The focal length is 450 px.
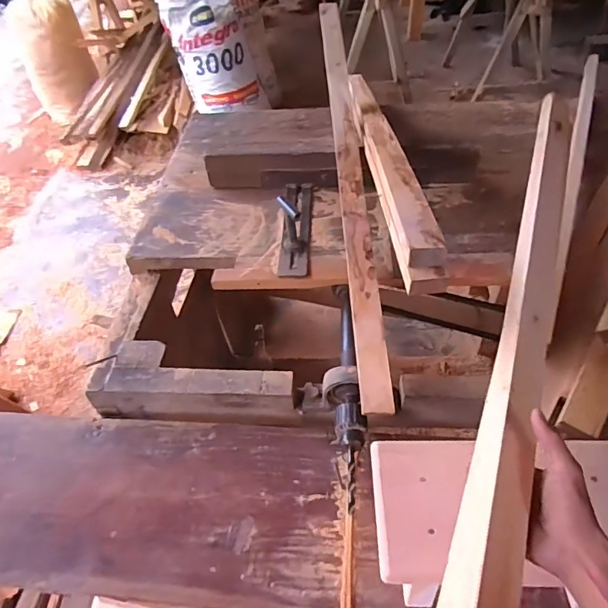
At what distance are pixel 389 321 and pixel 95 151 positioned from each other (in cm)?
185.1

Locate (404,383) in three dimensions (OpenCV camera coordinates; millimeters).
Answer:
(180, 143, 811)

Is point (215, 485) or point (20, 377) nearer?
point (215, 485)

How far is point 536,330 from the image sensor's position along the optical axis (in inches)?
23.19

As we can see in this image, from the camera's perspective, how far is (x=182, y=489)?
78.0cm

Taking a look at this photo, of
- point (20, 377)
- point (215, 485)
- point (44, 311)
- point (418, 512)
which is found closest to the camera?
point (418, 512)

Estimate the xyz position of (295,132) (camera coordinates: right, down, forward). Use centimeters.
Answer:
(-2.5, -49.1, 129.4)

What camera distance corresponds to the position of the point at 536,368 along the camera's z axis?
557 mm

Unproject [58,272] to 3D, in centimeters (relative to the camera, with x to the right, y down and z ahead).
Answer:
(-113.3, -14.4, 208.0)

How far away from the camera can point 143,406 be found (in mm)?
869

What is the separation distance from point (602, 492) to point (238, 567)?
52.7 cm

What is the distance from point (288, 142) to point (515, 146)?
601mm

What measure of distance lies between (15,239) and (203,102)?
46.73 inches

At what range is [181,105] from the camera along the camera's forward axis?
260.6 centimetres

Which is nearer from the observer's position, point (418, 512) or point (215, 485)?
point (418, 512)

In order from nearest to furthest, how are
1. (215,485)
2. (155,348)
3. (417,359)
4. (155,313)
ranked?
1. (215,485)
2. (155,348)
3. (155,313)
4. (417,359)

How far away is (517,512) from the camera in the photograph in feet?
1.457

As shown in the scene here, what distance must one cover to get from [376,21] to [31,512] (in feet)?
8.699

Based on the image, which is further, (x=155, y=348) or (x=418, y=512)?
(x=155, y=348)

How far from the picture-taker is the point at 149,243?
40.29 inches

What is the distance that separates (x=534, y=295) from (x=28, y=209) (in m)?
2.520

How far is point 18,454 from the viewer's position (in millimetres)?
837

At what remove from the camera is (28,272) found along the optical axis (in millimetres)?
2075
